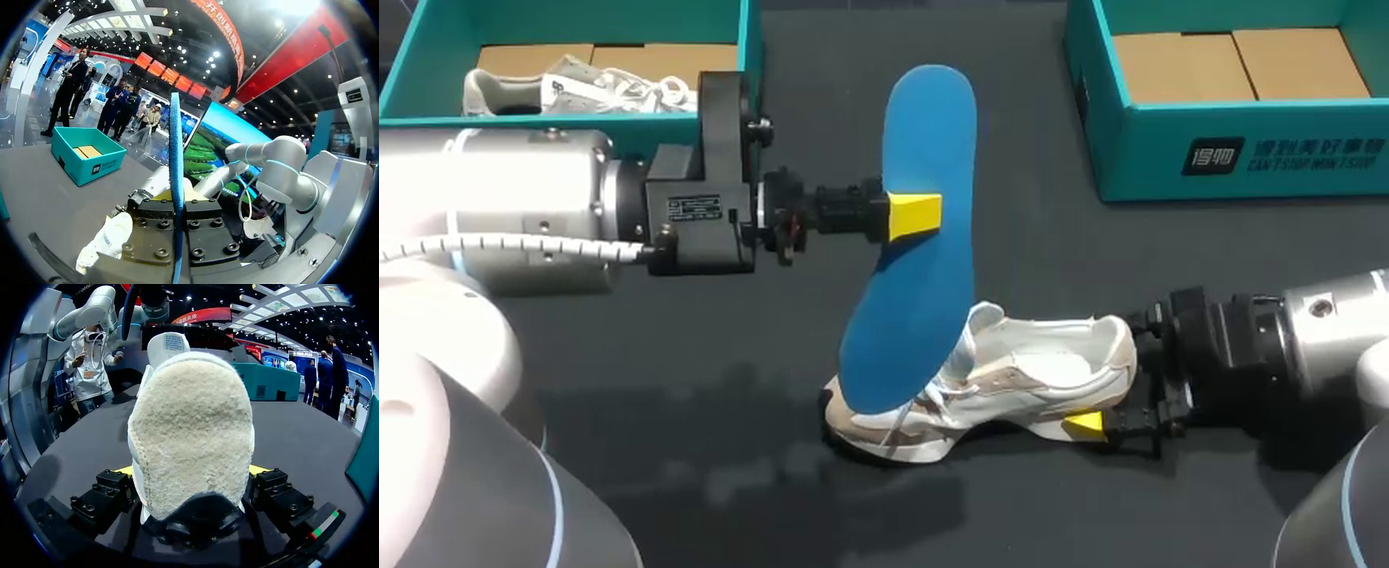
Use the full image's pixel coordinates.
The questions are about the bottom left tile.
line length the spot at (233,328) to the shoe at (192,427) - 692.5 cm
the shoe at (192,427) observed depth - 5.1 cm
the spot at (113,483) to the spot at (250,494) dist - 9.5 cm
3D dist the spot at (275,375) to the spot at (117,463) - 54.7 cm
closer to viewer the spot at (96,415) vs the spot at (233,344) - the spot at (96,415)
